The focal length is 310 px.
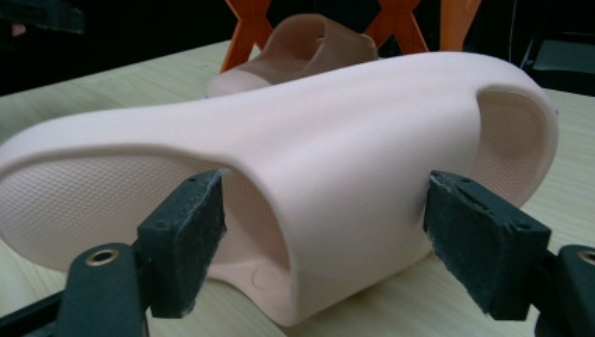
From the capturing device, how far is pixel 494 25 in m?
1.826

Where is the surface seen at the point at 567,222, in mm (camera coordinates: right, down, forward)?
(181, 36, 202)

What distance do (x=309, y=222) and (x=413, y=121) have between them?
0.046 metres

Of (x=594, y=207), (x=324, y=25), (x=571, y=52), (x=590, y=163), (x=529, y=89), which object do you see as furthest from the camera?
(x=571, y=52)

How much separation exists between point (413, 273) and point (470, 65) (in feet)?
0.369

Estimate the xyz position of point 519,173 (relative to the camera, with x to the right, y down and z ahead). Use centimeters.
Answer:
(10.7, 0.3, 14.5)

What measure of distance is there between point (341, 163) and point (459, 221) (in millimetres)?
34

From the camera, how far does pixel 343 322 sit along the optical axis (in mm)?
149

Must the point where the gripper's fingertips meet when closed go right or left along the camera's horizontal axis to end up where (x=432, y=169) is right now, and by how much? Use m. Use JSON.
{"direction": "right", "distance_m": 0.035}

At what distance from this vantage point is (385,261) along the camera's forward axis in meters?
0.104

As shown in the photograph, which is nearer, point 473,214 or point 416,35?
point 473,214

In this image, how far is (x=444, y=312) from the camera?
15.2cm

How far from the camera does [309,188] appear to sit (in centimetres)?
8.4

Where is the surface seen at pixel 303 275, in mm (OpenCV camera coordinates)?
(2, 32, 89)

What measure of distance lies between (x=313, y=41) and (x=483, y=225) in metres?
0.350

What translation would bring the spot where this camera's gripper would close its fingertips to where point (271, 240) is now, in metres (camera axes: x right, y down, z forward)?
(-0.022, 0.031, 0.046)

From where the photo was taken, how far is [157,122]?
109mm

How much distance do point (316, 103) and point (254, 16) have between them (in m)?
0.320

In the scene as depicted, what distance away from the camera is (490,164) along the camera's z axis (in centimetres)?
15.0

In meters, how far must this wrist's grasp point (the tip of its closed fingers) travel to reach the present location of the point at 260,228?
0.055

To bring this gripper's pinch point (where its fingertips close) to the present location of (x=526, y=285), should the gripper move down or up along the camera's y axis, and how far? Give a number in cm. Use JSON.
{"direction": "down", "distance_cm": 1.8}

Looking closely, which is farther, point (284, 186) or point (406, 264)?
point (406, 264)

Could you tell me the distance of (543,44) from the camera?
152.8cm

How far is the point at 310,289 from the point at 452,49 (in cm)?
22.5

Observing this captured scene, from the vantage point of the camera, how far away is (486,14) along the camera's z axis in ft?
6.053

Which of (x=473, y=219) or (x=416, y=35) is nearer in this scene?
(x=473, y=219)

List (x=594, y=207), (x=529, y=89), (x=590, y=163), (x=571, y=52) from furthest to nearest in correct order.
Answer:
(x=571, y=52) → (x=590, y=163) → (x=594, y=207) → (x=529, y=89)
